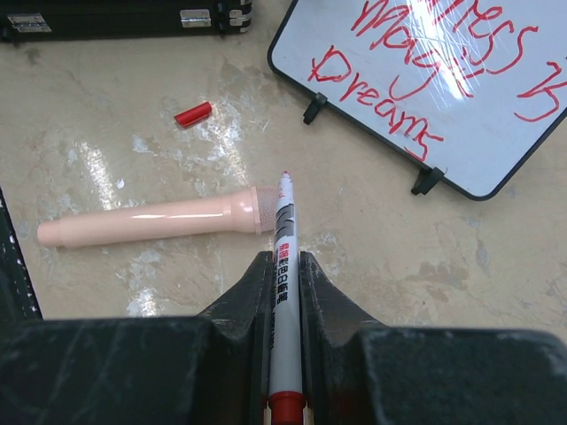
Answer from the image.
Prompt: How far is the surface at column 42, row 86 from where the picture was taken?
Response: 37.5 centimeters

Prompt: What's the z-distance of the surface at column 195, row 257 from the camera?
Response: 35.5 centimeters

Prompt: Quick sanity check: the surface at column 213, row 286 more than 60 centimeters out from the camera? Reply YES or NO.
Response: NO

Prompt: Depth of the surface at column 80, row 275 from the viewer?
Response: 33.6 centimeters

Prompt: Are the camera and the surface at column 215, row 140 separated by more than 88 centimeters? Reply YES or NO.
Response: NO

